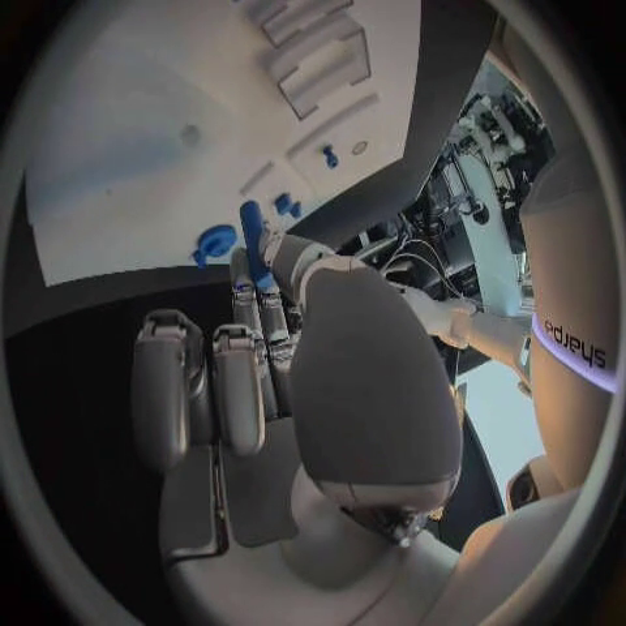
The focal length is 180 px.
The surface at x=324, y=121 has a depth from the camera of 13.7 centimetres.
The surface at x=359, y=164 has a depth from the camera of 22.6 centimetres.
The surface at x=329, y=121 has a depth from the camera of 13.8 centimetres.
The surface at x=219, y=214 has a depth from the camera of 19.9 centimetres.
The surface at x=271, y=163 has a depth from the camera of 16.5 centimetres.
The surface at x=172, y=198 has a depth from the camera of 13.0 centimetres.
